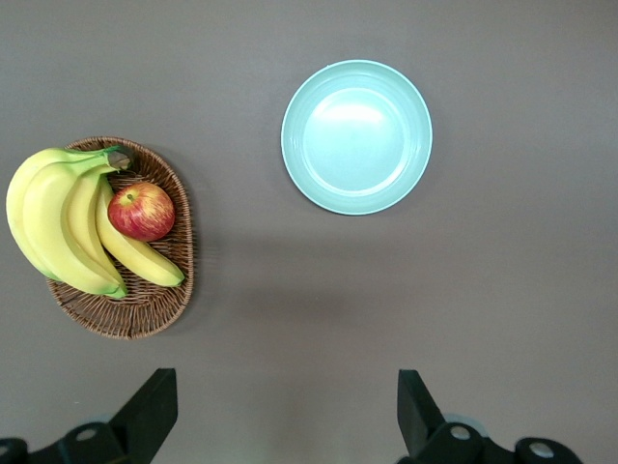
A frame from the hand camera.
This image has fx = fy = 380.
Question: If you need the longer item, which of the plate seen at (357, 134) or the red-yellow apple should you not choose?
Answer: the red-yellow apple

Question: If a slot were cut just big enough for the plate seen at (357, 134) to pass through lying flat, could the red-yellow apple also pass through it?
Answer: yes

Question: If the red-yellow apple swapped spots with whatever lies at the centre of the frame, would the centre item head left or right?
Answer: left

